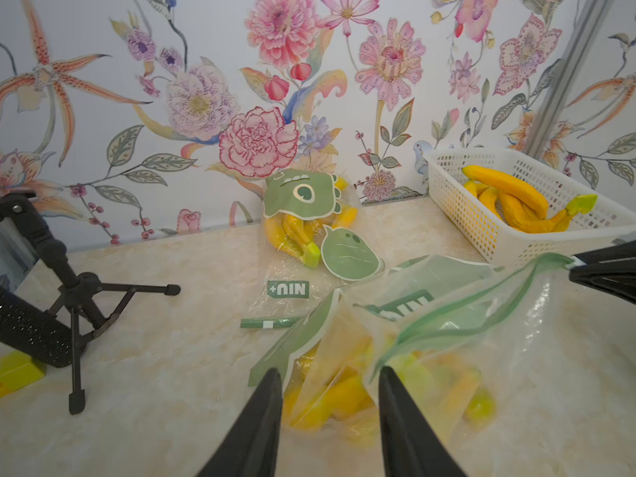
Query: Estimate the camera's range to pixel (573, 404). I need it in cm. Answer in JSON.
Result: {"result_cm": 30.8}
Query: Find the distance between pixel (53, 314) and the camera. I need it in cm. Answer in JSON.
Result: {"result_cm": 33.7}
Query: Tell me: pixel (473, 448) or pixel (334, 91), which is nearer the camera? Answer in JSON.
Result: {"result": "pixel (473, 448)"}
